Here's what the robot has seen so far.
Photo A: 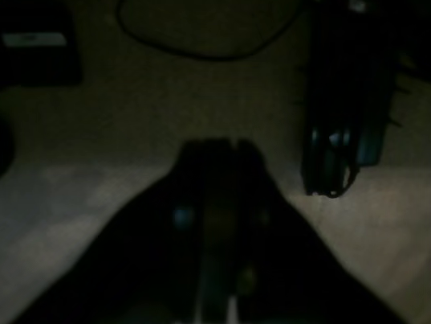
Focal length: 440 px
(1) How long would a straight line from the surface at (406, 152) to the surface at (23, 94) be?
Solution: ~64.6 cm
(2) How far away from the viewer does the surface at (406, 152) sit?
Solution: ~75.2 cm
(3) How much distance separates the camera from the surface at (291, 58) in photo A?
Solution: ~66.1 cm
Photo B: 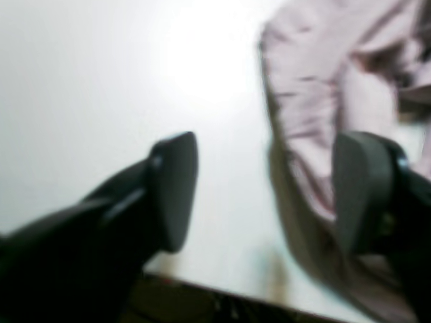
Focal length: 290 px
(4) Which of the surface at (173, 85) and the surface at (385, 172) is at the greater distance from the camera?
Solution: the surface at (173, 85)
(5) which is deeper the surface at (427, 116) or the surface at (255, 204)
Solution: the surface at (427, 116)
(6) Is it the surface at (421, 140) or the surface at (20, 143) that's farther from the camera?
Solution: the surface at (421, 140)
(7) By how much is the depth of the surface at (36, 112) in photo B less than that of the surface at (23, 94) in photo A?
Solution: 54.5 cm
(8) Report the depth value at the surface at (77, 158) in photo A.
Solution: ~76.6 cm
